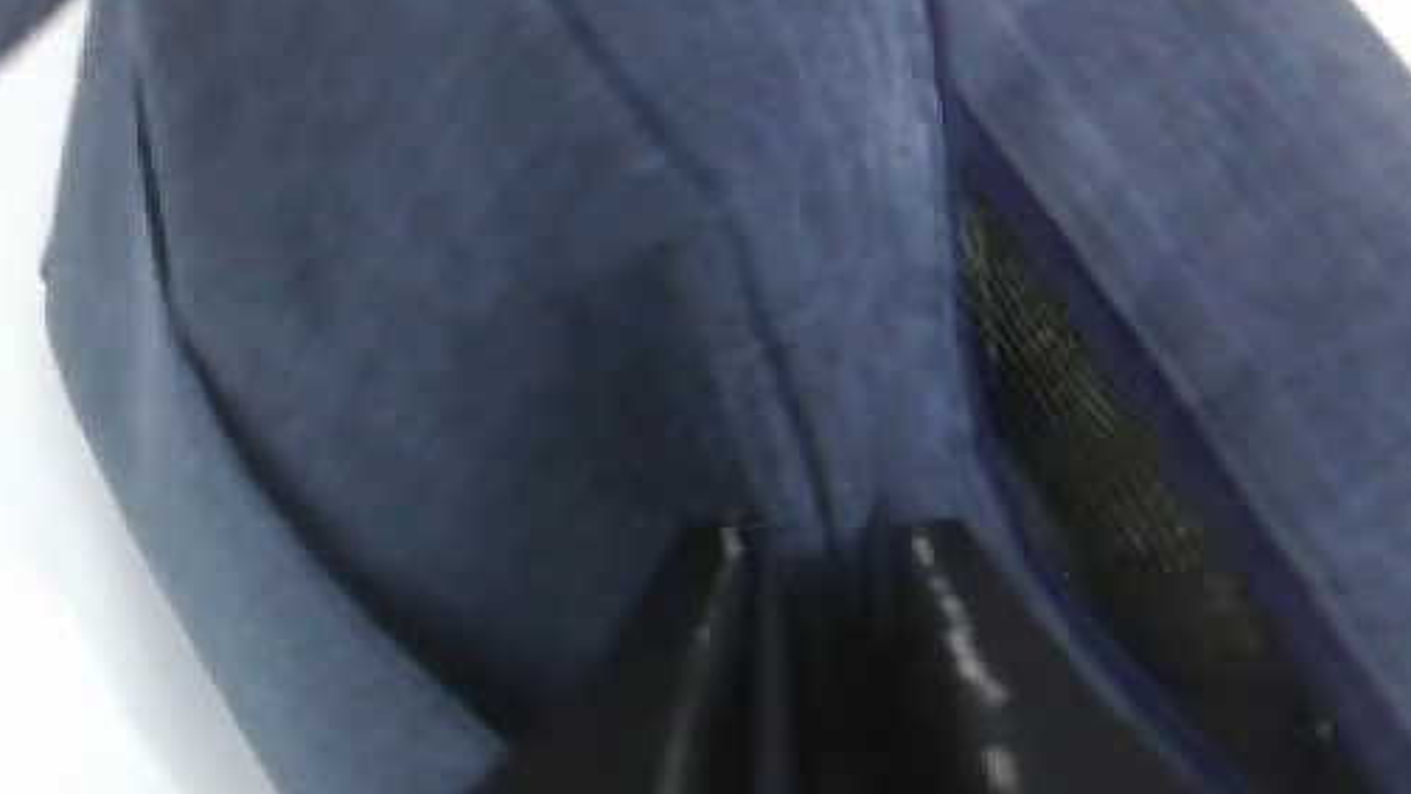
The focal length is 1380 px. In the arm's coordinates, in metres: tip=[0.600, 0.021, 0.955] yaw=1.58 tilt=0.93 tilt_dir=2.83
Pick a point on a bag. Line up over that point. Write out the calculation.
Bag: pixel (683, 79)
Spot straight below the gripper: (825, 620)
Gap right in the image ~ -0.023 m
Gap up in the image ~ 0.035 m
Image right, in the arm's axes = (cos(yaw), sin(yaw)) = (cos(1.58), sin(1.58)) = (-0.009, 1.000)
Image up, in the arm's axes = (-sin(yaw), cos(yaw)) = (-1.000, -0.009)
Move = gap right * image right + gap up * image up = -0.023 * (-0.009, 1.000) + 0.035 * (-1.000, -0.009) = (-0.035, -0.023) m
Goal = tip + move = (0.600, 0.021) + (-0.035, -0.023) = (0.565, -0.002) m
Distance to move = sqrt((-0.035)**2 + (-0.023)**2) = 0.042 m
Lined up before moving (within 0.02 m)? 0.042 >= 0.02, so no
